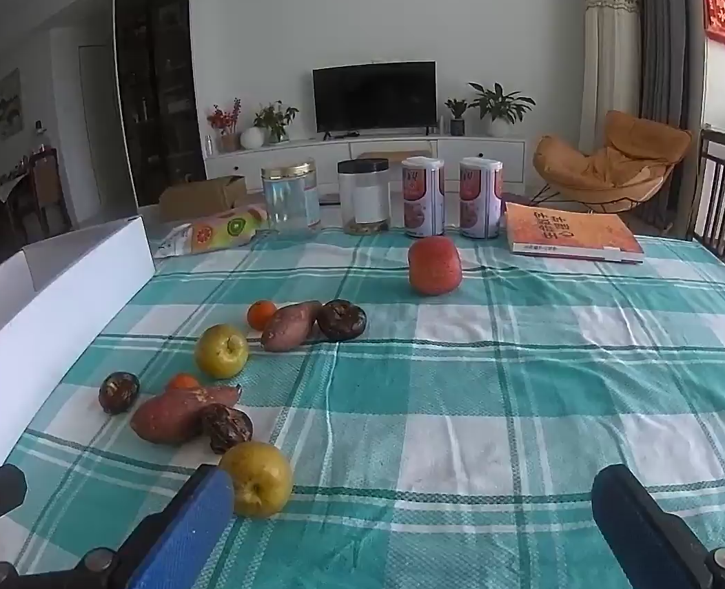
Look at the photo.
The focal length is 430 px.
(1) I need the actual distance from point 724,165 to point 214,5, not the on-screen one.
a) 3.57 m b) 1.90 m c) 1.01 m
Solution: a)
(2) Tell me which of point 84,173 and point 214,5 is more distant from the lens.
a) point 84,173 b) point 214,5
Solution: a)
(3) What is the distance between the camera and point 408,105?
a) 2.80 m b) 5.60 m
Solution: a)
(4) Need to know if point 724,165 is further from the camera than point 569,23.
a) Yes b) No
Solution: b)
